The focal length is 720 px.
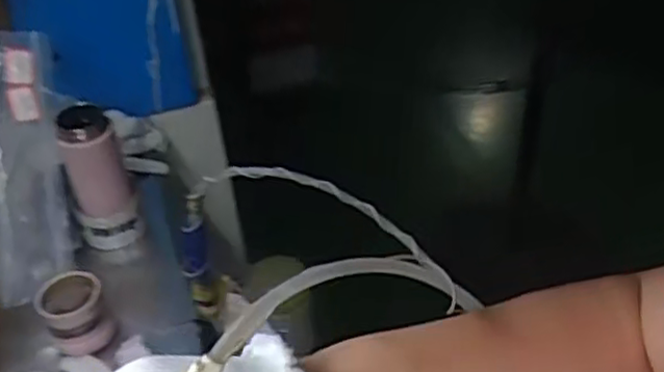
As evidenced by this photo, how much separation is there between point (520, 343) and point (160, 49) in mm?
849

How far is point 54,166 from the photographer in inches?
33.26

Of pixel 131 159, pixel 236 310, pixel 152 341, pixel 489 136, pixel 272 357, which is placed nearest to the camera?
pixel 272 357

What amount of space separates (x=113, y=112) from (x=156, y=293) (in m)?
0.311

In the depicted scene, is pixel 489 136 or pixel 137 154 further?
pixel 489 136

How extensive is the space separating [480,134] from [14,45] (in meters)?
2.072

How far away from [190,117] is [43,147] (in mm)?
334

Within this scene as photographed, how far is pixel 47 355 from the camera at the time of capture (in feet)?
2.594

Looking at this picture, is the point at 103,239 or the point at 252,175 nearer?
the point at 252,175

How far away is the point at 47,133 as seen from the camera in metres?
0.827

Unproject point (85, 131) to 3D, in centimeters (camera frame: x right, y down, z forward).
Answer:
(-27.6, -6.1, 80.9)

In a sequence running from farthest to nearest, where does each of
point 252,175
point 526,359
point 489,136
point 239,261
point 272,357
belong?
1. point 489,136
2. point 239,261
3. point 252,175
4. point 526,359
5. point 272,357

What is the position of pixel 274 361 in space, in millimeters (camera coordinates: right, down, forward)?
(-23, 69, 285)

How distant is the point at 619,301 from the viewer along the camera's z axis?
1.205 ft

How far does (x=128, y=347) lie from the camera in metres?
0.781

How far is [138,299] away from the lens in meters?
0.913

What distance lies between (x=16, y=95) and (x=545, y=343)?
64.7cm

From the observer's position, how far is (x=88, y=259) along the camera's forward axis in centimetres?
91.2

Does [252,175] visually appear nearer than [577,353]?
No

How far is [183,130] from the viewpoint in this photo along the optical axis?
115.6 centimetres

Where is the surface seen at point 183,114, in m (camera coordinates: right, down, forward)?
(-0.232, -0.111, 1.127)

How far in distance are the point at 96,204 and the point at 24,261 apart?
0.110 meters

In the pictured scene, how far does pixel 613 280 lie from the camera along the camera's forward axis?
381 mm
